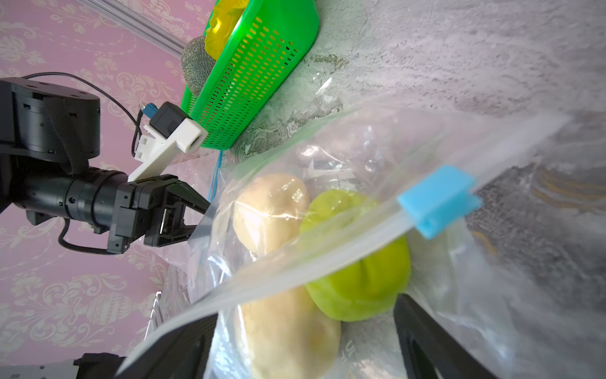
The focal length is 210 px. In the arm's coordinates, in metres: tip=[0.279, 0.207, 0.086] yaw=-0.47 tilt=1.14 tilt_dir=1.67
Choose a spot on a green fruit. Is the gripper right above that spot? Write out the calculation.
Green fruit: at (357, 278)
Going straight down, the gripper lands at: (343, 304)
Error right in the image ~ 0.009 m
Error up in the image ~ 0.011 m
Image right, in the arm's axes = (cos(yaw), sin(yaw)) = (cos(-0.47), sin(-0.47)) = (0.892, -0.453)
Image up, in the arm's axes = (-sin(yaw), cos(yaw)) = (0.453, 0.892)
Move = error right * image right + error up * image up = 0.009 * (0.892, -0.453) + 0.011 * (0.453, 0.892) = (0.013, 0.006) m
Target = tip + move = (0.279, 0.207) + (0.013, 0.006) = (0.292, 0.213) m
Length of the move = sqrt(0.013**2 + 0.006**2) = 0.014 m
Lined up (within 0.02 m)? 0.014 < 0.02, so yes
